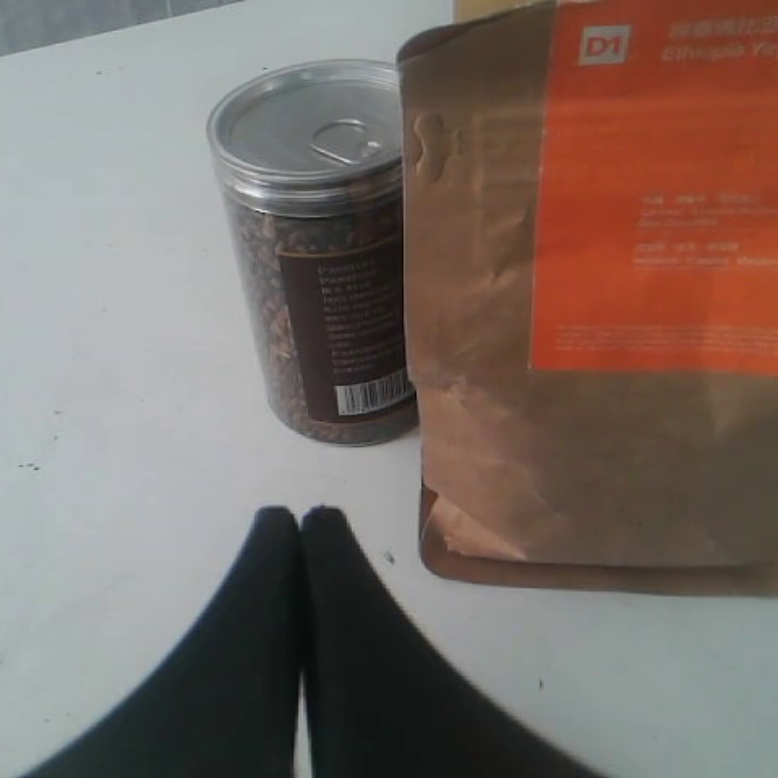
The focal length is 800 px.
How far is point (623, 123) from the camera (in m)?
0.17
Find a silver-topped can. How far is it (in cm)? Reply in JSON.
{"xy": [315, 243], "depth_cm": 23.9}
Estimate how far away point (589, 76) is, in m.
0.16
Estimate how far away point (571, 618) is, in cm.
25.2
